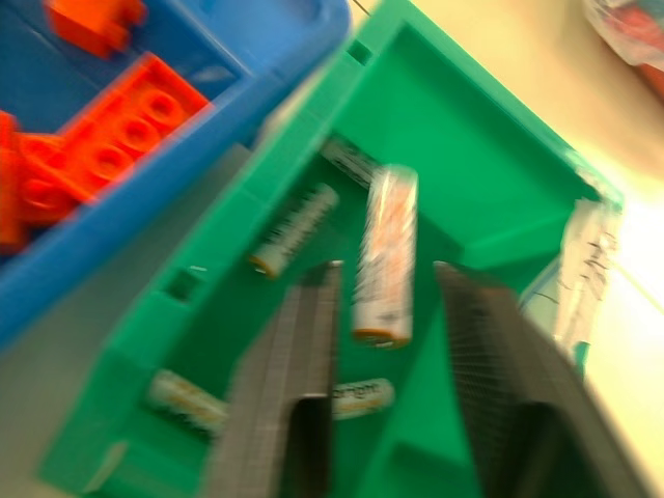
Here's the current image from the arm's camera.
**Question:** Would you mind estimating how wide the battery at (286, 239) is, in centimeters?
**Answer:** About 1.3 centimeters across.

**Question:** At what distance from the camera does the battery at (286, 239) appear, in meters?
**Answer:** Looks like 0.171 meters.

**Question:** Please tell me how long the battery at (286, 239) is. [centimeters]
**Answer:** close to 5.0 centimeters

